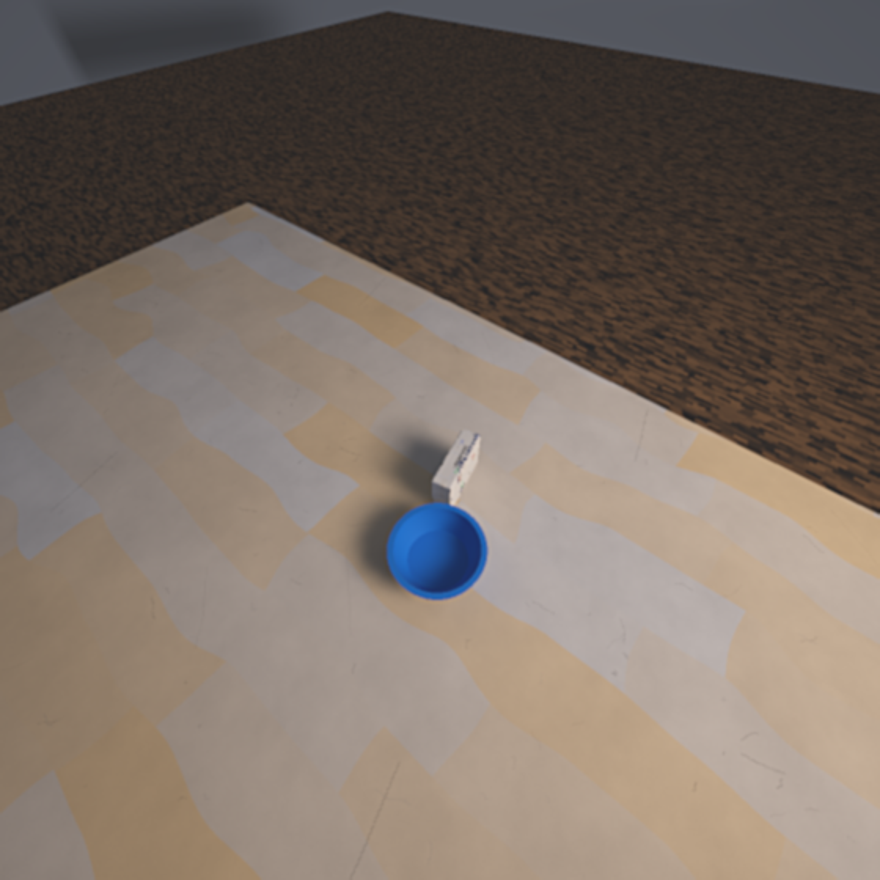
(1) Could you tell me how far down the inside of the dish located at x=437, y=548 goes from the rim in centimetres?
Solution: 2.3 centimeters.
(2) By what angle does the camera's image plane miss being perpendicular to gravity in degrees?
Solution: 36°.
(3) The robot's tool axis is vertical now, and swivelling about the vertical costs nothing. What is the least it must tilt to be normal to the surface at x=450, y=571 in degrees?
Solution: 0°.
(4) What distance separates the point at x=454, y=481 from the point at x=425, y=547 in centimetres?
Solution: 6.0 centimeters.
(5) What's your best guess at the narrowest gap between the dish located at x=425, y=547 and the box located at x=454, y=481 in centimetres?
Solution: 0.5 centimeters.
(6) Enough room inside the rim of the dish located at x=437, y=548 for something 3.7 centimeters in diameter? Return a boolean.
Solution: True
